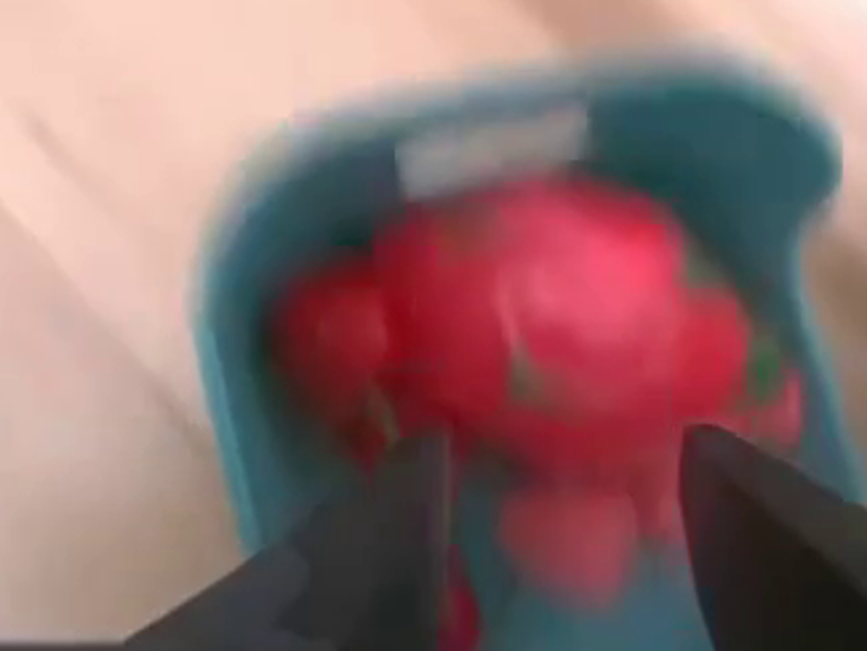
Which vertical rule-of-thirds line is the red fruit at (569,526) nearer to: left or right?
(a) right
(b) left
(a) right

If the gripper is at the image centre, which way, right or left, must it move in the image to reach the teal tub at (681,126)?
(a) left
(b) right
(b) right

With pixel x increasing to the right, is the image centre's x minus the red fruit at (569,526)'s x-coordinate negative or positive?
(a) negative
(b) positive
(a) negative

